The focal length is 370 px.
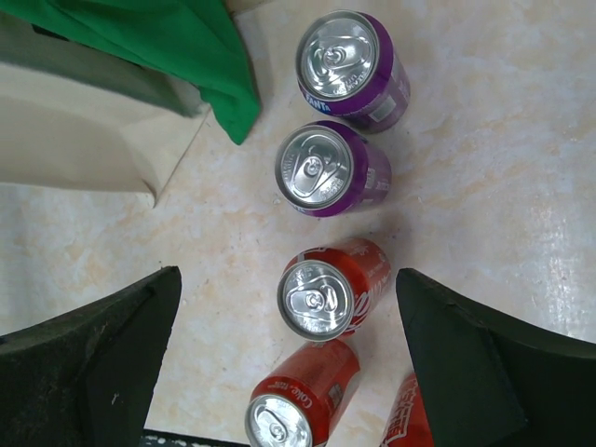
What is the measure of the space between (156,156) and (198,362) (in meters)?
0.245

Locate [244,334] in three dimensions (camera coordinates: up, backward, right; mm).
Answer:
(-118, -399, -58)

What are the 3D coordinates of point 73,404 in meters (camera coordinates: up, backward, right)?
(-0.039, -0.079, -0.049)

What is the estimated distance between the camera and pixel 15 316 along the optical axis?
0.572 meters

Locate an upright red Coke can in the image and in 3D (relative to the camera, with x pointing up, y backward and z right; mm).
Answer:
[321, 296], at (-45, -234, 15)

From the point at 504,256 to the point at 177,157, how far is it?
1.133 ft

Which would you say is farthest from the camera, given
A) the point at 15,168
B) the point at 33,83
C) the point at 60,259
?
the point at 60,259

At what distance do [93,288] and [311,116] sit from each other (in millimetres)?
377

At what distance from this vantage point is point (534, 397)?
2.66 inches

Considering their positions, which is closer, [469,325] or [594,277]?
[469,325]

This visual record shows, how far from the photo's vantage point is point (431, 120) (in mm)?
309

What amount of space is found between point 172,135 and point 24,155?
144 millimetres

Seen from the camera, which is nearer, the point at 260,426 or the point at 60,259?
the point at 260,426

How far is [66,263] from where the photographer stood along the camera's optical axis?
0.515m

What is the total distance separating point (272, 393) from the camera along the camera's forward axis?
25.5 centimetres

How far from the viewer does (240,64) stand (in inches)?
13.04

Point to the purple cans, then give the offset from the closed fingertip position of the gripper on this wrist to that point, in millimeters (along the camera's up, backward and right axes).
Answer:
(349,70), offset (115, -73, 35)

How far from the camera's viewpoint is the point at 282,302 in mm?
249

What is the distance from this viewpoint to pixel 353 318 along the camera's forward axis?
0.758ft
